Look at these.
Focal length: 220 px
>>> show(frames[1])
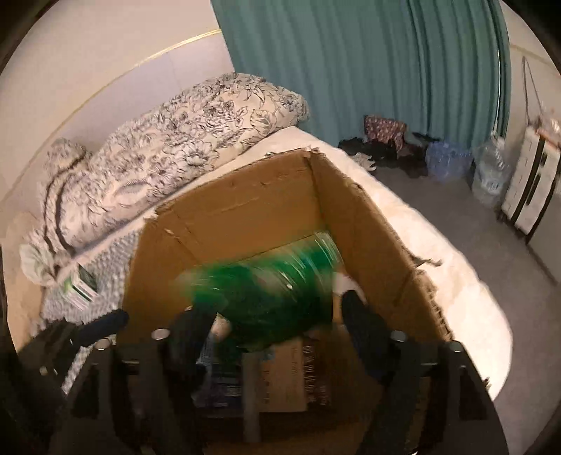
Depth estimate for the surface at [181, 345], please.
7.1 cm
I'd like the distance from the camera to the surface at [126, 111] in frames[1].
86.2 cm
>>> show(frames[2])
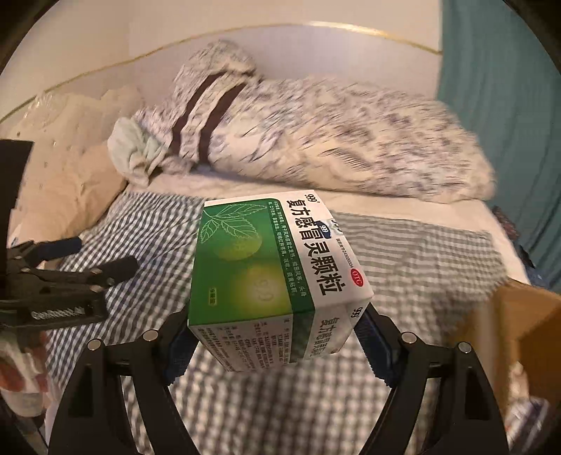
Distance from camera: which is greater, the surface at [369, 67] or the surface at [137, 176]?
the surface at [369, 67]
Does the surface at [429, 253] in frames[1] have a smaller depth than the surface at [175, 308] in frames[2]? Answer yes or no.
yes
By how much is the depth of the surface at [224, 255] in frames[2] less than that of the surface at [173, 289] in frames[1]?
14.8 cm
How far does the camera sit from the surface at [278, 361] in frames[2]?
10.8 cm
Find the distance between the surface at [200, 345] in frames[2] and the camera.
26.1 cm
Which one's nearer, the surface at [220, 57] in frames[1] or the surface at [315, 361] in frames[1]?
the surface at [315, 361] in frames[1]
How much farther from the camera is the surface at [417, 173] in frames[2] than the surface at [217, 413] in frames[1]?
31.6 cm
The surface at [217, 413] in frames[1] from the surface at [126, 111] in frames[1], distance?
141.3 cm
